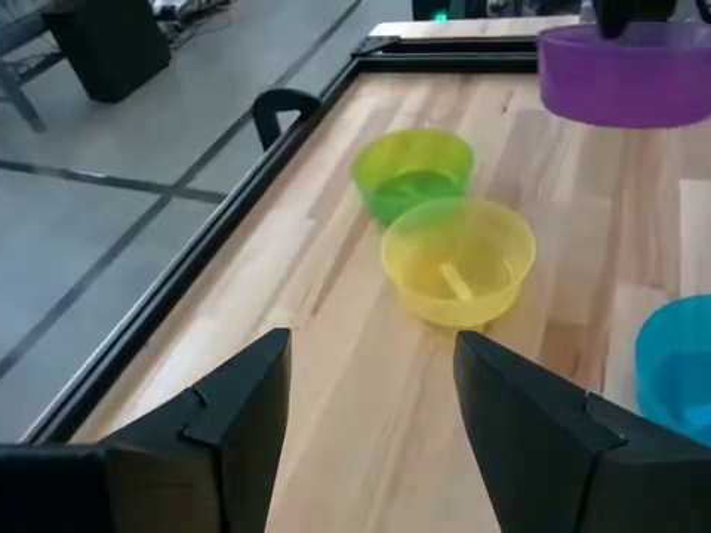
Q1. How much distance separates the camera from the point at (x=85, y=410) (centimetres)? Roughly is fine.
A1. 38

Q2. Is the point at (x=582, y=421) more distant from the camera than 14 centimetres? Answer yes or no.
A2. no

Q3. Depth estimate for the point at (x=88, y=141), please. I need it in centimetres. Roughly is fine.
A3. 271

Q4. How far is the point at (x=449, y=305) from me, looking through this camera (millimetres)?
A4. 352

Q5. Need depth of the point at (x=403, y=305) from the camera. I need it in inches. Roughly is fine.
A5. 16

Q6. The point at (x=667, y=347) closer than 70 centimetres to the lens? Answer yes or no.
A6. yes

